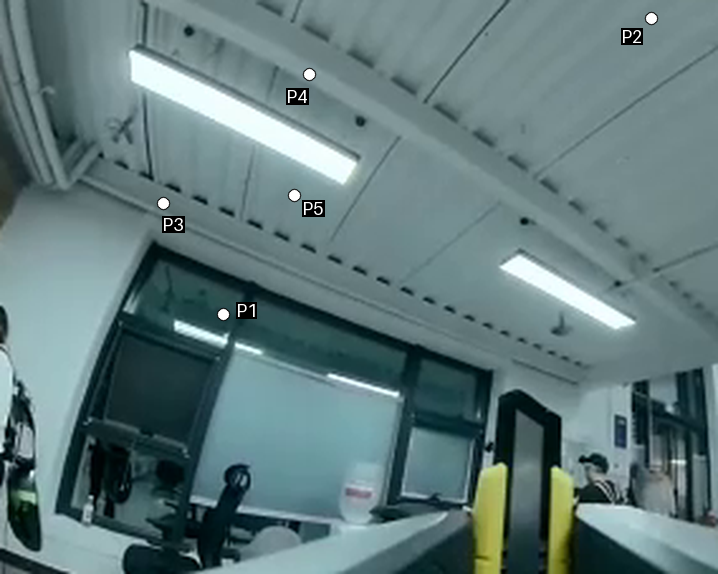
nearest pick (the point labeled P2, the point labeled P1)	the point labeled P2
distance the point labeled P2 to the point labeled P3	3.37m
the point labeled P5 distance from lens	2.81m
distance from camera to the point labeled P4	1.66m
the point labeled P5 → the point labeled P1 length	1.28m
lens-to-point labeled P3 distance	3.14m
